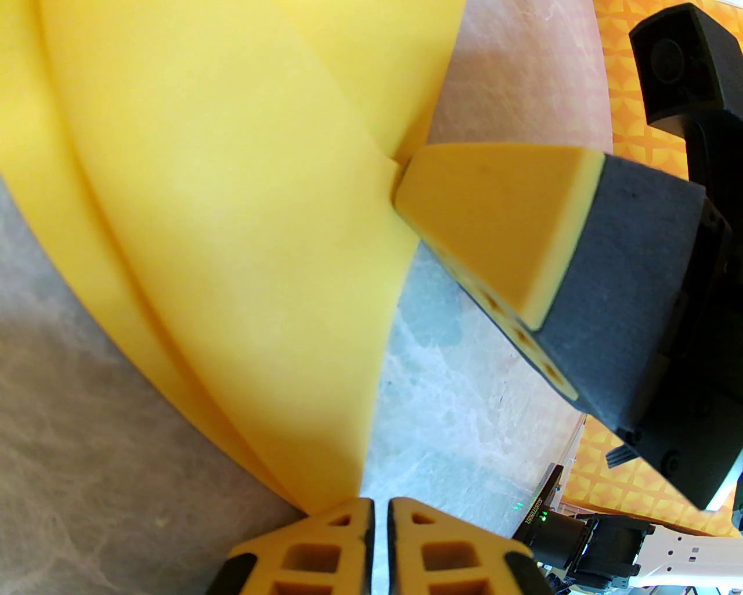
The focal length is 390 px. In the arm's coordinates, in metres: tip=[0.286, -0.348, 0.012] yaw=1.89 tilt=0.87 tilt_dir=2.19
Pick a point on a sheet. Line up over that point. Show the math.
Sheet: pixel (232, 203)
Going straight down, the gripper lands at: (349, 492)
Gap right in the image ≈ -0.027 m
Gap up in the image ≈ 0.069 m
Image right, in the arm's axes = (cos(yaw), sin(yaw)) = (cos(1.89), sin(1.89)) = (-0.314, 0.949)
Image up, in the arm's axes = (-sin(yaw), cos(yaw)) = (-0.949, -0.314)
Move = gap right * image right + gap up * image up = -0.027 * (-0.314, 0.949) + 0.069 * (-0.949, -0.314) = (-0.057, -0.047) m
Goal = tip + move = (0.286, -0.348) + (-0.057, -0.047) = (0.229, -0.395) m
Length of the move = sqrt((-0.057)^2 + (-0.047)^2) = 0.074 m
Lined up to begin with (within 0.02 m)? 0.074 >= 0.02, so no
